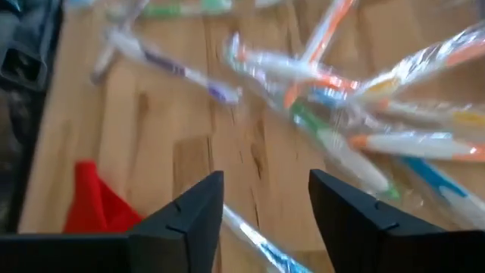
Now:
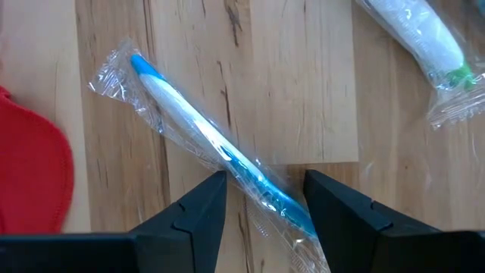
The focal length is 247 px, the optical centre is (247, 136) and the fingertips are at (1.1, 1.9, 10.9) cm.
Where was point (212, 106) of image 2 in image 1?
[247, 214]
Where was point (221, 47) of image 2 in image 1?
[252, 180]
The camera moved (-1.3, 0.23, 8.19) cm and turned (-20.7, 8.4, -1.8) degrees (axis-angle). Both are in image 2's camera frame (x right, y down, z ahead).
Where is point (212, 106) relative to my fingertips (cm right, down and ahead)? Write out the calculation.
Match in image 1: (247, 214)
Lens distortion: small
With the camera's turn undone = (247, 214) rotated by (20.7, -8.4, 1.8) degrees = (210, 122)
Disparity in y = 122 - 106 = 16 px
Pixels from centre = 122 - 136 = -14 px
Depth = (focal length · move down - pixels from centre · move ahead) / disparity = (247 · 0.23 - (-14) · 8.19) / 16 = (56.81 - (-114.66)) / 16 = 171.47 / 16 = 10.7 cm
Right of the camera = (x - centre x) · depth / focal length = (212 - 247) · 10.7 / 247 = -1.5 cm
Down from the camera = (y - centre y) · depth / focal length = (106 - 136) · 10.7 / 247 = -1.3 cm
From the fingertips = (right, down, depth) - fingertips = (-1.5, -1.3, 10.7) - (1.1, 1.9, 10.9) = (-2.6, -3.2, -0.2) cm
Is that point where the fingertips would close? no
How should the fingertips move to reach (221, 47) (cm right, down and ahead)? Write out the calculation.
Match in image 1: (252, 180)
Lens distortion: small
With the camera's turn undone = (252, 180) rotated by (20.7, -8.4, 1.8) degrees = (215, 89)
Disparity in y = 89 - 47 = 42 px
Pixels from centre = 89 - 136 = -47 px
Depth = (focal length · move down - pixels from centre · move ahead) / disparity = (247 · 0.23 - (-47) · 8.19) / 42 = (56.81 - (-384.93)) / 42 = 441.74 / 42 = 10.5 cm
Right of the camera = (x - centre x) · depth / focal length = (221 - 247) · 10.5 / 247 = -1.1 cm
Down from the camera = (y - centre y) · depth / focal length = (47 - 136) · 10.5 / 247 = -3.8 cm
From the fingertips = (right, down, depth) - fingertips = (-1.1, -3.8, 10.5) - (1.1, 1.9, 10.9) = (-2.2, -5.7, -0.4) cm
Is that point where the fingertips would close? no
